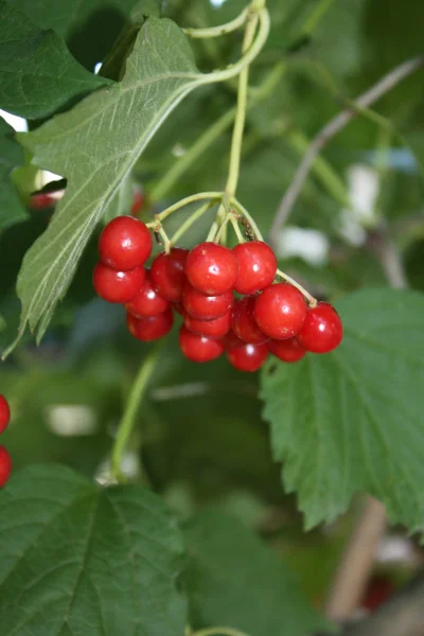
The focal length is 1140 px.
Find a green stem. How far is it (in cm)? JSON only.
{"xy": [241, 113], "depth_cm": 19.5}
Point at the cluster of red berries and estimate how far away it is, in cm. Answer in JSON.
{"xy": [212, 299], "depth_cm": 18.6}
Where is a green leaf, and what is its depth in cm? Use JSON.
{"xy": [101, 157], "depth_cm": 17.8}
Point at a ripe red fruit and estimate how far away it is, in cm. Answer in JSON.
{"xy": [280, 311], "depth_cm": 18.6}
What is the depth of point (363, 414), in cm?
24.2
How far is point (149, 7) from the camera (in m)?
0.195
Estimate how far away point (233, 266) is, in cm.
18.2
